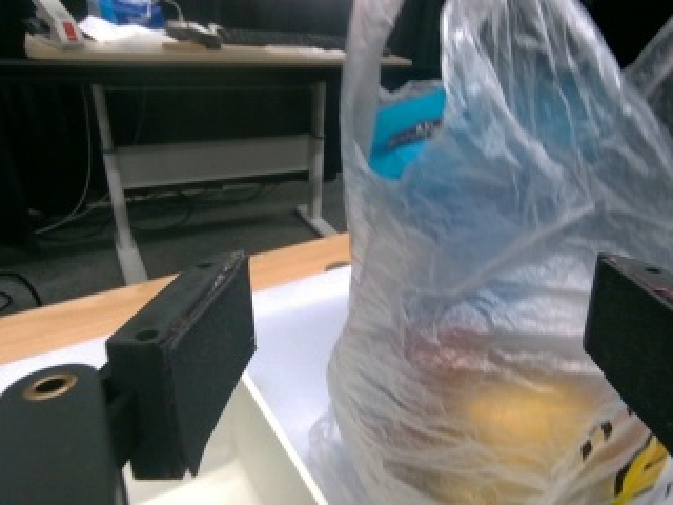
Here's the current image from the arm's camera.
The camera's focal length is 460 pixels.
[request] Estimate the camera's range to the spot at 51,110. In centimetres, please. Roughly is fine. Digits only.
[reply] 169
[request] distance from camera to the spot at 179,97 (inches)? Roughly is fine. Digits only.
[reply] 68
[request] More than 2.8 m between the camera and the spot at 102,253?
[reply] No
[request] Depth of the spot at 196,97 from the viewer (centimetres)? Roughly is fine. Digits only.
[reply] 174
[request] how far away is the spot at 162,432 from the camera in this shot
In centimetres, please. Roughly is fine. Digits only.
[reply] 7
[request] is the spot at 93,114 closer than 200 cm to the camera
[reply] Yes
